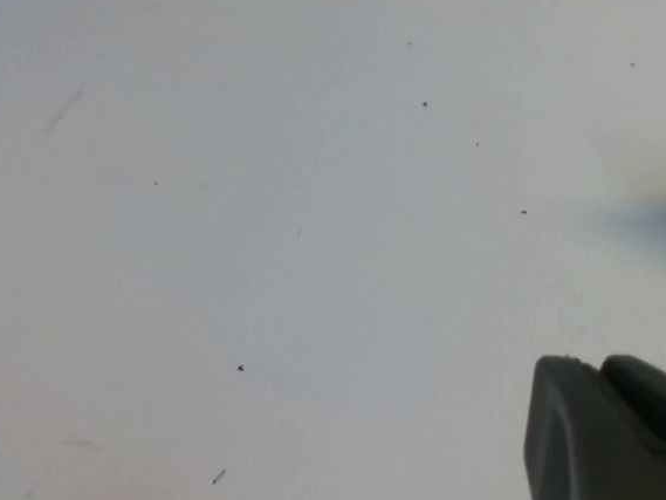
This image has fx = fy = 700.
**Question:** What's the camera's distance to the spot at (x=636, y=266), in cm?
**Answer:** 25.7

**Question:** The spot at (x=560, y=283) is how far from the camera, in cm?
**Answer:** 25.5

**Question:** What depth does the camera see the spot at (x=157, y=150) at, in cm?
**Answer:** 33.2

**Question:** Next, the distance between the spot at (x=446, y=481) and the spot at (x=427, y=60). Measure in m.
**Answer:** 0.231

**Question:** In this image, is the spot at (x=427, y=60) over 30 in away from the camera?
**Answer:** No.

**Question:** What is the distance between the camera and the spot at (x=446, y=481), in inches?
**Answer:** 8.1

